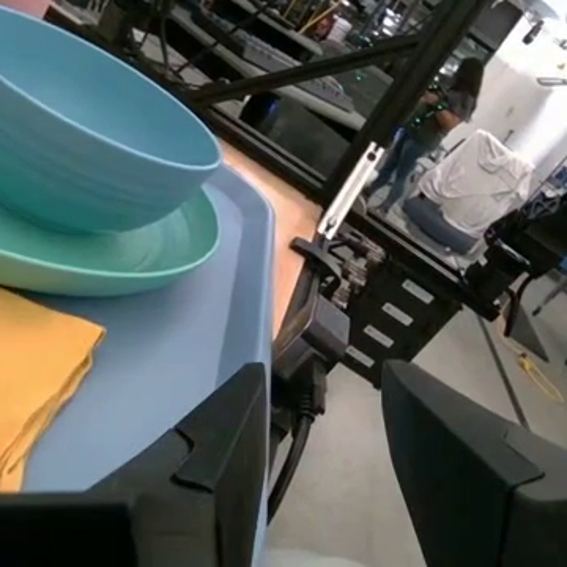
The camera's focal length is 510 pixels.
the yellow napkin at column 24, row 345 lateral offset (mm; positive means right) = -108
